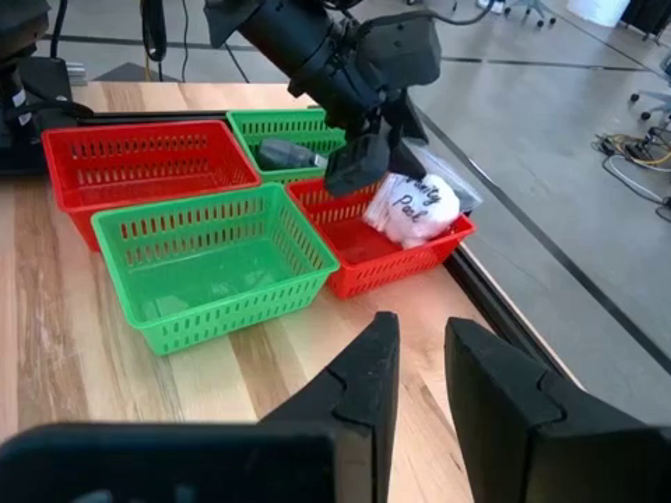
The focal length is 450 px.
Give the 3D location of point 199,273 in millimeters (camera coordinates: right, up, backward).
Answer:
(-115, -19, -399)

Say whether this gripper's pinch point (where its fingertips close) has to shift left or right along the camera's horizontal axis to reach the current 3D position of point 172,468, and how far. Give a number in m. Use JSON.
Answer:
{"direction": "left", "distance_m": 0.034}

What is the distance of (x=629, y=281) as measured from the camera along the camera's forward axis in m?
1.95

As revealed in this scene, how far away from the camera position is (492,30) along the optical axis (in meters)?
4.48

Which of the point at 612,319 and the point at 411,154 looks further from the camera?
the point at 612,319

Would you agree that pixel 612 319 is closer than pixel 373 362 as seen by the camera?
No

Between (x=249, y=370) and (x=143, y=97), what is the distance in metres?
0.41

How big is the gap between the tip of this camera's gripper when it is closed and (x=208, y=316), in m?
0.24

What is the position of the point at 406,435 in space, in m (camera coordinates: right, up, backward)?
(0.052, -0.134, -0.326)

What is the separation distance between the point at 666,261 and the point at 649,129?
1739mm

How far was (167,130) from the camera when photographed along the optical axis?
1.478 feet

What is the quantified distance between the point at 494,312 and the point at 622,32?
6.86m

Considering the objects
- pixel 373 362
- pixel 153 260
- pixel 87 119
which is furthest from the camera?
pixel 87 119

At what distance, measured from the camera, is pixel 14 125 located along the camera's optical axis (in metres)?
0.43

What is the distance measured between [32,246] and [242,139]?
0.655 ft

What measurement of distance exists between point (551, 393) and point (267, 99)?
636 mm

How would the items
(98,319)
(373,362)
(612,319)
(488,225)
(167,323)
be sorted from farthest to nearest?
(488,225)
(612,319)
(98,319)
(167,323)
(373,362)

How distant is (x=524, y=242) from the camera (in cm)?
201.6

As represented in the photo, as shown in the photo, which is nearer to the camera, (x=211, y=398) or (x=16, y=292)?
(x=211, y=398)

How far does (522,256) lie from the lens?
1.93 metres

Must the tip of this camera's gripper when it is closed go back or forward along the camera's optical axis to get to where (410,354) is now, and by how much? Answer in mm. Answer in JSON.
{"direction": "forward", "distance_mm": 270}

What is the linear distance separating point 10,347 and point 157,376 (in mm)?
97

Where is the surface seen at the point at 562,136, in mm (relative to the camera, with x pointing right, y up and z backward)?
(1563, 795, -2978)

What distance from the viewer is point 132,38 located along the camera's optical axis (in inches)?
110.82

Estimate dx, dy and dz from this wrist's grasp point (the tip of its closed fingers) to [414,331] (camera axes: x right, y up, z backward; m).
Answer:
(0.049, -0.052, -0.288)

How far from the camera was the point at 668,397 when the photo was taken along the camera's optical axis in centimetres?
150.1

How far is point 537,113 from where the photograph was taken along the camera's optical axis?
10.409 feet
